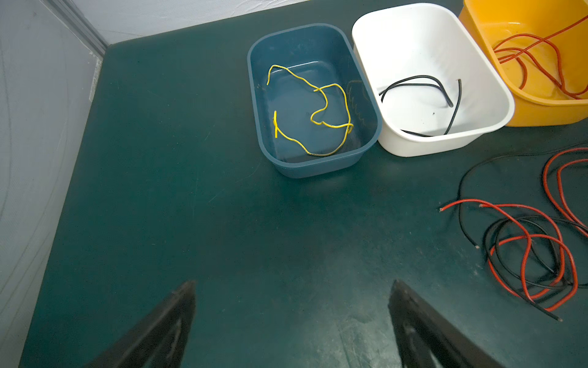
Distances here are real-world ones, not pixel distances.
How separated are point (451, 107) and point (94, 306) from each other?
23.51 inches

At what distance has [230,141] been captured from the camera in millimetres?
360

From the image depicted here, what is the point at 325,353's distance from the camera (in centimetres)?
23.5

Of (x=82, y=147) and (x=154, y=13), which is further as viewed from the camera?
(x=154, y=13)

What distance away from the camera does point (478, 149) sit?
0.31 metres

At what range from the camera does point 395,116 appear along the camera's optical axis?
0.34 meters

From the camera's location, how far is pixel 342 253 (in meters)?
0.27

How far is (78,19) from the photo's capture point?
453 mm

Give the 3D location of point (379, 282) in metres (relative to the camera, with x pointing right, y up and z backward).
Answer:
(0.111, -0.122, -0.255)

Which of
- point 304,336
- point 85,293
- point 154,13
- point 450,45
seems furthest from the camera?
point 154,13

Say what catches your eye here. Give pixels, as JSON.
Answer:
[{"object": "black cable", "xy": [413, 78]}, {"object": "yellow cable", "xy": [318, 154]}]

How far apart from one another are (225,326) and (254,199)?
0.15m

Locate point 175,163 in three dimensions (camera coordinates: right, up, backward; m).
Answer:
(-0.198, 0.022, -0.355)

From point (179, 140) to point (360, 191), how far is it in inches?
12.60

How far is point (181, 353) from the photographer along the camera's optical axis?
8.4 centimetres

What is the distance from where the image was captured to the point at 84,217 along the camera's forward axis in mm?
334

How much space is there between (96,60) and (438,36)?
74.2cm

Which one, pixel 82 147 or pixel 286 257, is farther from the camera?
pixel 82 147
